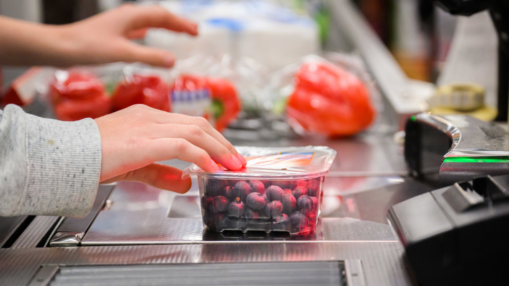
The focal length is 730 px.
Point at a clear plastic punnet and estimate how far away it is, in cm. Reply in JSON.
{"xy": [265, 190], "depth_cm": 60.8}
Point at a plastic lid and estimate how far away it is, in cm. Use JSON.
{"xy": [275, 162], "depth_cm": 65.1}
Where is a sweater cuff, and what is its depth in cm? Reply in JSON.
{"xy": [61, 166], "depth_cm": 58.0}
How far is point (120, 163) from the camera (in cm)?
59.3
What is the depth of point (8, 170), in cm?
56.2
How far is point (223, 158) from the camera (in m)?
0.62
